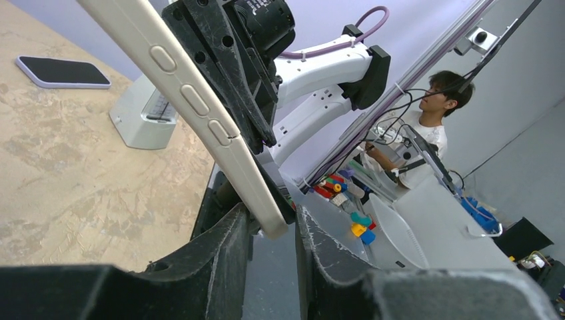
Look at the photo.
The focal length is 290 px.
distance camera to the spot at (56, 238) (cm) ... 35.3
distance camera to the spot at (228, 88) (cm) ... 18.7
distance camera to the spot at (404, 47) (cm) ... 74.1
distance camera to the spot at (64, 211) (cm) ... 38.3
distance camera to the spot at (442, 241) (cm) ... 244.9
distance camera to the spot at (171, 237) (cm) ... 46.9
